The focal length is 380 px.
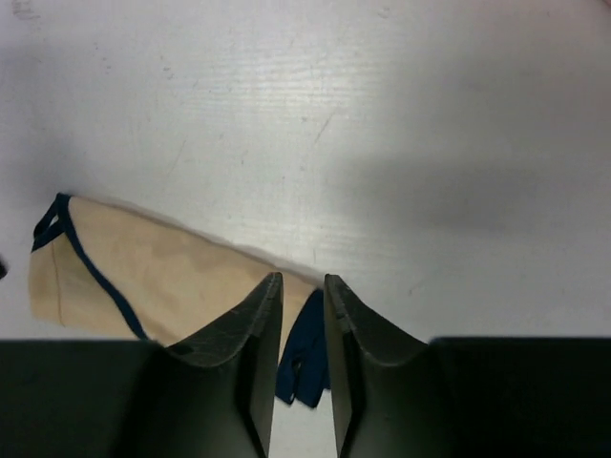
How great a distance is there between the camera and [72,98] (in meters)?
0.221

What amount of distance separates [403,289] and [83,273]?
217 mm

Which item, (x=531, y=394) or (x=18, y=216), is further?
(x=18, y=216)

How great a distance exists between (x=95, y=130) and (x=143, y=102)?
39 millimetres

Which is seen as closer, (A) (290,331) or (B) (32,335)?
(A) (290,331)

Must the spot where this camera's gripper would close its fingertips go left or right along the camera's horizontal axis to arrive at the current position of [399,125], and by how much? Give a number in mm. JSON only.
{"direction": "right", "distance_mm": 50}

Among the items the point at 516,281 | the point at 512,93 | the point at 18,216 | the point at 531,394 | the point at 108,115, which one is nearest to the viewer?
the point at 531,394

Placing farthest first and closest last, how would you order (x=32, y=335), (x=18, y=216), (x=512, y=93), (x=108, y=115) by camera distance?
(x=32, y=335) → (x=18, y=216) → (x=108, y=115) → (x=512, y=93)

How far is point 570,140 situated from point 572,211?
0.034 metres

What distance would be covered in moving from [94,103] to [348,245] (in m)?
0.170

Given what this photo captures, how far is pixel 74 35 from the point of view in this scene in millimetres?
208

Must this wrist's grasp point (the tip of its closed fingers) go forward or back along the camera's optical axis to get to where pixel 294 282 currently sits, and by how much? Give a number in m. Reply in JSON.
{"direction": "forward", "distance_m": 0.075}

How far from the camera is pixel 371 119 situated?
186mm

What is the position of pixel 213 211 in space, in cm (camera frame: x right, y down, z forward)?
(-5.4, -1.0, 22.3)

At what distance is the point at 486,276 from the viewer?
19.7cm

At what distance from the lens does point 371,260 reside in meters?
0.210

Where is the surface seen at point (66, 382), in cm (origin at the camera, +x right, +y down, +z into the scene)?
(-2.0, 1.3, 3.1)

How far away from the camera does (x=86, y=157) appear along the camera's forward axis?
232mm

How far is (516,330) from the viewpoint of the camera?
0.202 meters

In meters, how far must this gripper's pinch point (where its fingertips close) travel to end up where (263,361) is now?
0.073

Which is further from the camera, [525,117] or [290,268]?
[290,268]

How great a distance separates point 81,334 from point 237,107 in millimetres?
215

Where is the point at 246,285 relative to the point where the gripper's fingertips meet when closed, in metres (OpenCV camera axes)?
(-0.032, 0.017, 0.085)

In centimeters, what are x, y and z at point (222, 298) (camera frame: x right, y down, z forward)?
(-5.2, 4.5, 24.1)

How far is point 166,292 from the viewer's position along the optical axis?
0.823 ft

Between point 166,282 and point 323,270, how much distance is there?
0.107 metres

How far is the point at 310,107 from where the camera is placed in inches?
7.52
